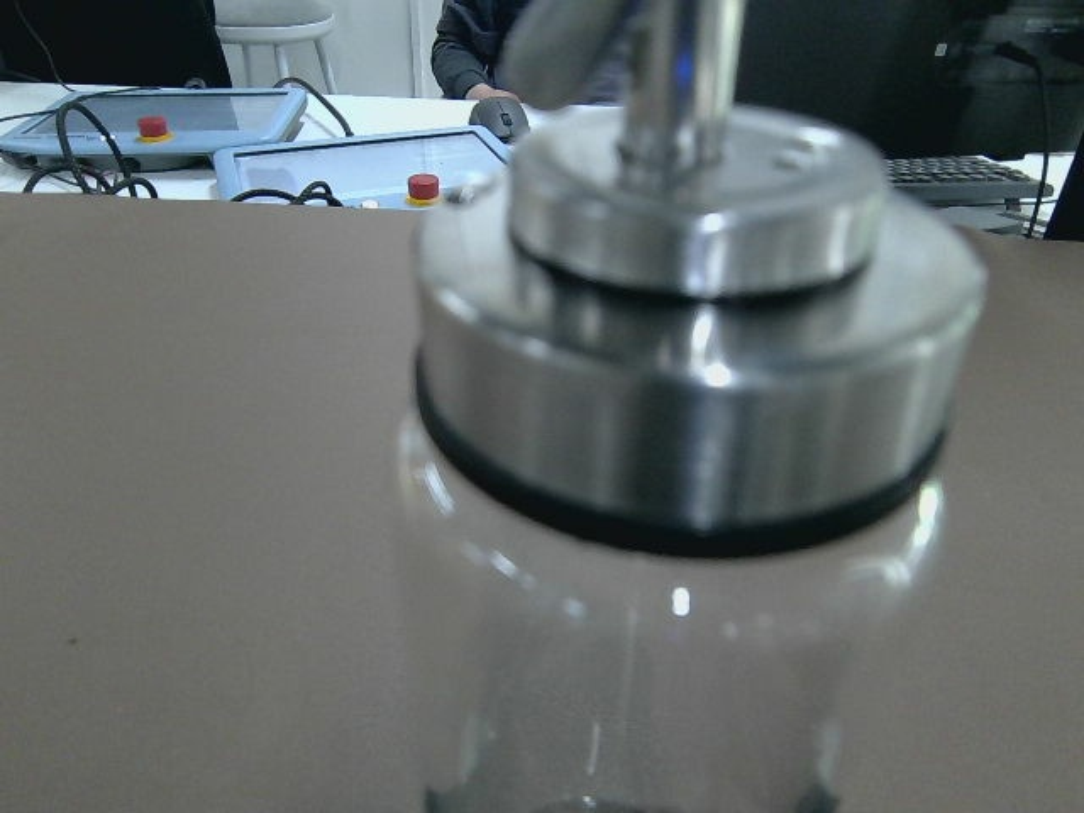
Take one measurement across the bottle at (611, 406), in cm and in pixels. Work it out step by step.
Real size ~ 22.7 cm
Opposite edges: (417, 406), (949, 406)
Apparent size = 949 - 417 = 532 px
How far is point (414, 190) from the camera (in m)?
0.70
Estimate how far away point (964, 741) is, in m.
0.21
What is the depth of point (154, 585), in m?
0.25
